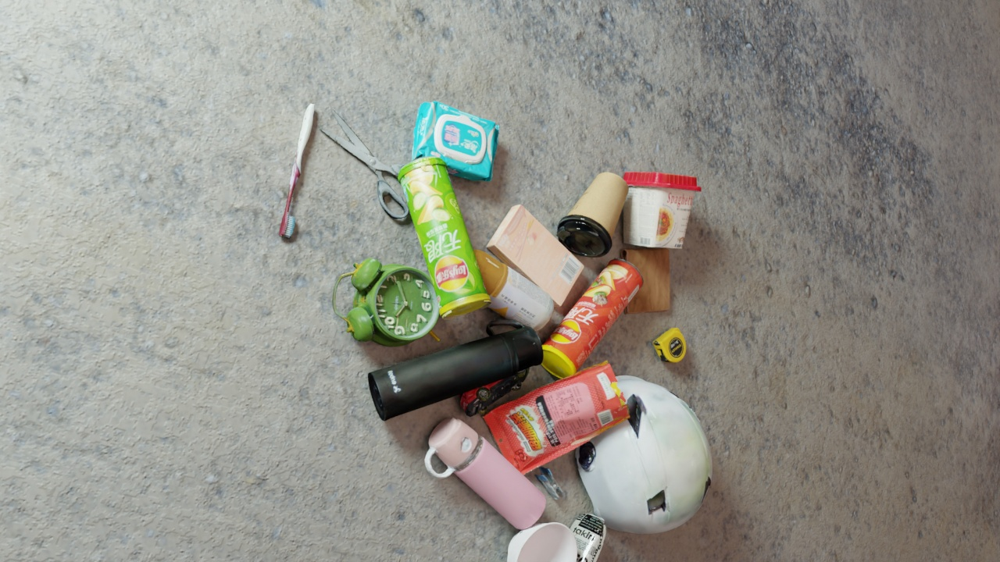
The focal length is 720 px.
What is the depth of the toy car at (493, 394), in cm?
106.2
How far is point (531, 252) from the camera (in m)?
1.12
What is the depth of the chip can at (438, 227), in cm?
98.0
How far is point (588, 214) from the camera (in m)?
1.12
